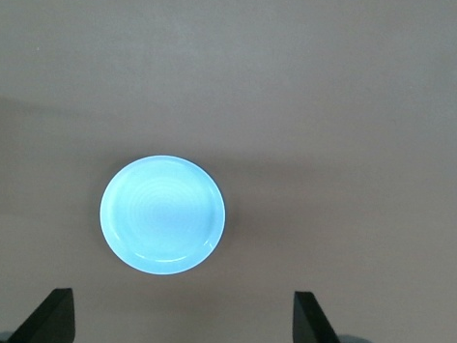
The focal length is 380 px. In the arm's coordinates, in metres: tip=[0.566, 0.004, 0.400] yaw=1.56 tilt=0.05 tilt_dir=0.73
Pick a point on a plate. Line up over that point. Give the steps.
Plate: at (161, 206)
Spot straight below the gripper: (193, 164)
Gap right in the image ≈ -0.049 m
Gap up in the image ≈ -0.064 m
Image right, in the arm's axes = (cos(yaw), sin(yaw)) = (cos(1.56), sin(1.56)) = (0.011, 1.000)
Image up, in the arm's axes = (-sin(yaw), cos(yaw)) = (-1.000, 0.011)
Move = gap right * image right + gap up * image up = -0.049 * (0.011, 1.000) + (-0.064) * (-1.000, 0.011) = (0.063, -0.050) m
Goal = tip + move = (0.566, 0.004) + (0.063, -0.050) = (0.629, -0.046) m
Length of the move = sqrt(0.063^2 + (-0.050)^2) = 0.080 m
Lined up before moving (within 0.02 m)? 0.080 >= 0.02, so no
